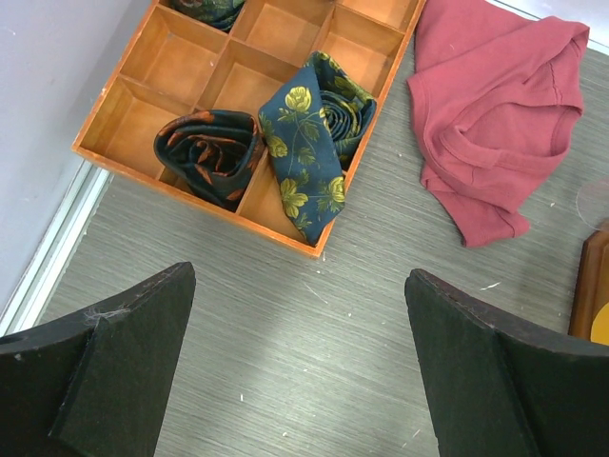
Operator: Looking across the image horizontally, which side of the wooden divided tray at (x=181, y=67) are the gripper fingers on?
A) right
B) left
Robot: A
Operator: I need the wooden divided tray at (x=181, y=67) at the red cloth at (x=498, y=104). Do I move it left or right in the picture?
A) right
B) left
Robot: A
Operator: would the gripper's fingertips end up beyond the wooden divided tray at (x=181, y=67) after going 71 centimetres forward?
A) Yes
B) No
Robot: A
